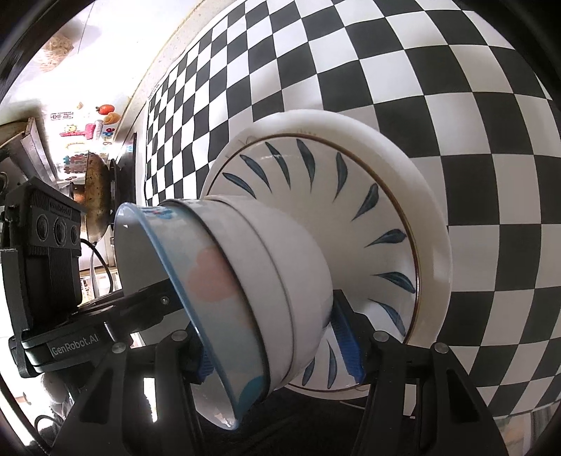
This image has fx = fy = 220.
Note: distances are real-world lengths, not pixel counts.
Please give distance of pixel (305, 310) from pixel (347, 276).
It's about 49 mm.
Estimate the camera's range to pixel (122, 118).
460 mm.
Could you work out the distance between pixel (126, 166) and pixel (157, 159)?
Approximately 326 mm.
What's the as-the-crow-flies distance from pixel (122, 118) to pixel (102, 164)?
I get 157 mm.
Along the viewing direction, how far away is pixel (157, 159)?
340 mm from the camera.
How much distance separates the camera from pixel (432, 88)?
Pixel (432, 88) sits about 80 mm away.
Please verify whether the lens is less than 50 mm from pixel (347, 276). True or false?
false
